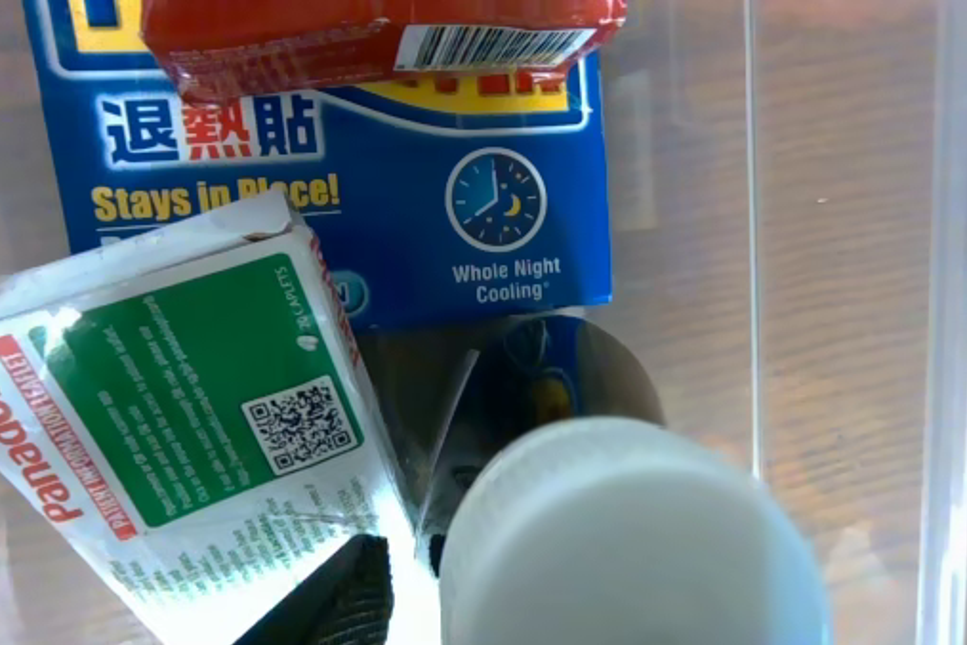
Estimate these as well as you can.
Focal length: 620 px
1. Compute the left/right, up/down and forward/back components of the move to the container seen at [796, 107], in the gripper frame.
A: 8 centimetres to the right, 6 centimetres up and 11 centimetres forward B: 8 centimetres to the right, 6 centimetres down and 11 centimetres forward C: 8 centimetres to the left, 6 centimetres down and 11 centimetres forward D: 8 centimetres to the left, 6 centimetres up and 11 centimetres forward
A
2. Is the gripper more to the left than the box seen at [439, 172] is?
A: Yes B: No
B
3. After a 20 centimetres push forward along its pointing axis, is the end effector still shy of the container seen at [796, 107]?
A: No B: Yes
A
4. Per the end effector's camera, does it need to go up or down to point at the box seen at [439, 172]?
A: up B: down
A
